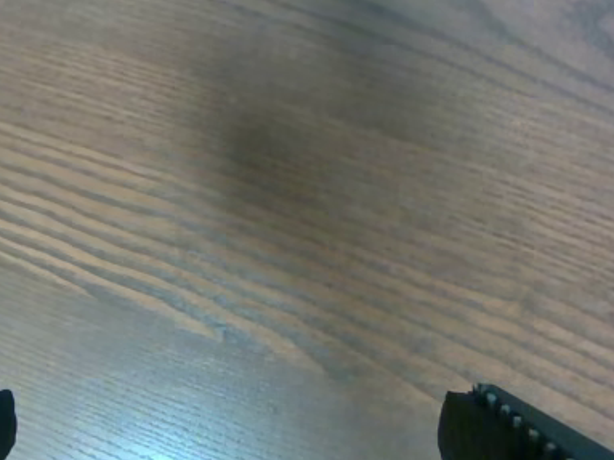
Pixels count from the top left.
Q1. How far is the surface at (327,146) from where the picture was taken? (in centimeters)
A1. Around 31.0 centimeters

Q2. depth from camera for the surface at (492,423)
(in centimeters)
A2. Around 9.0 centimeters

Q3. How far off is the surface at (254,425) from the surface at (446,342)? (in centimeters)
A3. Around 11.4 centimeters

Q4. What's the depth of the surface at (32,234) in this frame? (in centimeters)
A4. Around 27.9 centimeters

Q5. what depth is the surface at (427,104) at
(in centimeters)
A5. Around 32.2 centimeters

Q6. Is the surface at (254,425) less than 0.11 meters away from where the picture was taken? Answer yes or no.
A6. No

